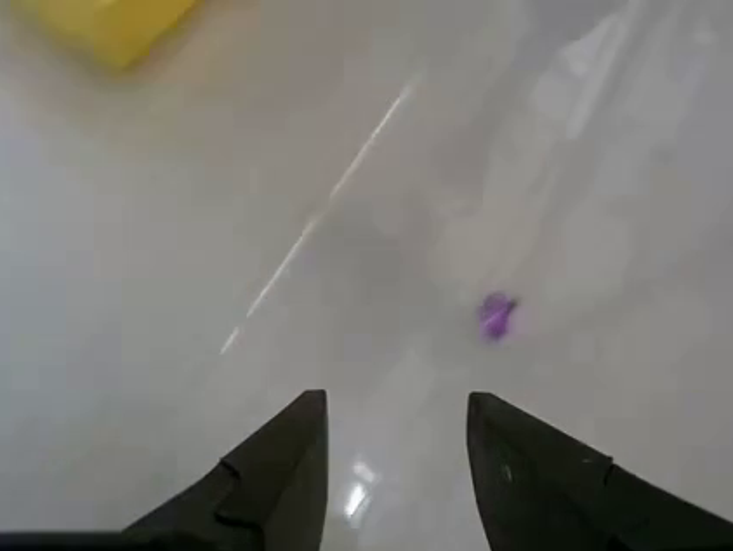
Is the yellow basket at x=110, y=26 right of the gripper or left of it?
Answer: left
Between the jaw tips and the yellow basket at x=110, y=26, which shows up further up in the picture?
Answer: the yellow basket at x=110, y=26
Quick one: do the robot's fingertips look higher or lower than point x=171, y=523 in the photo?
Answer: higher
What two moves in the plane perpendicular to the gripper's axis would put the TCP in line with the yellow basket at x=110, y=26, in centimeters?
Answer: 11.8 centimeters left, 9.3 centimeters up
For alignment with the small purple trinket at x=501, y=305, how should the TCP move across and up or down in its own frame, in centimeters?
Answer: 6.7 centimeters right, 3.7 centimeters down
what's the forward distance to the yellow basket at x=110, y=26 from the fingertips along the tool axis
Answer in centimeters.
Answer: 18.4 centimeters
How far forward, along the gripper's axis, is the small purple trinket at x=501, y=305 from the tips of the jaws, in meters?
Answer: 0.179 meters
